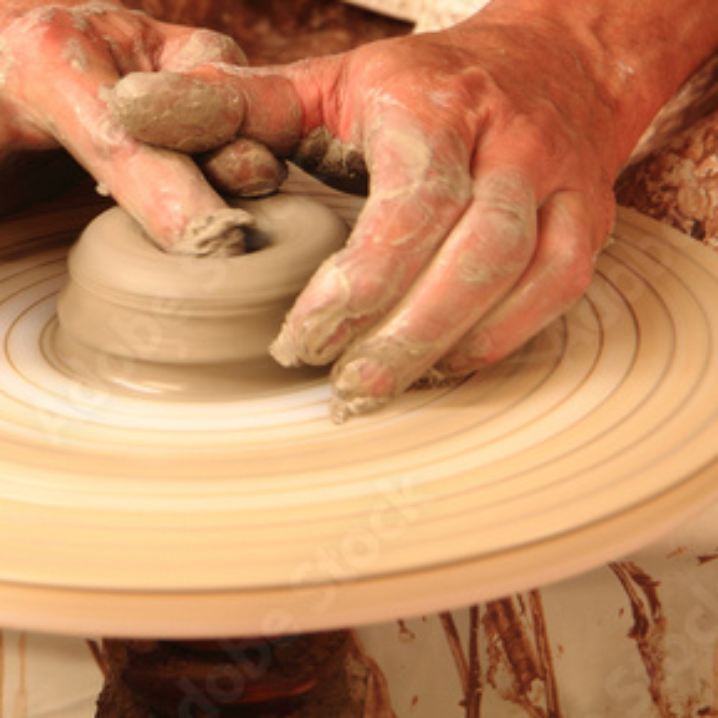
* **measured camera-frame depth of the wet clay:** 597 mm
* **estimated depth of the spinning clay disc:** 550 mm
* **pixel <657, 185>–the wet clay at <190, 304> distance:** 259 mm
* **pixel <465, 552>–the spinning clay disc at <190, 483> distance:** 87 mm
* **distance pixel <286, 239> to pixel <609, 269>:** 131 mm
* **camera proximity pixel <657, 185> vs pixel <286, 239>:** pixel <286, 239>
